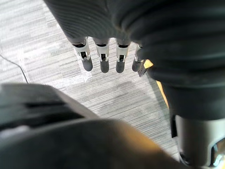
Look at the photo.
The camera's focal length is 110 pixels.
the surface at <155, 90> minus the surface at <54, 125> depth (centimetres): 60
the carpet at <42, 45> camera depth (centimetres): 73
the surface at <63, 113> depth (from camera) (centimetres): 7
the surface at <23, 29> z distance from camera (centimetres): 77
the surface at <40, 101>-to-surface at <59, 57> depth gap (centimetres): 64
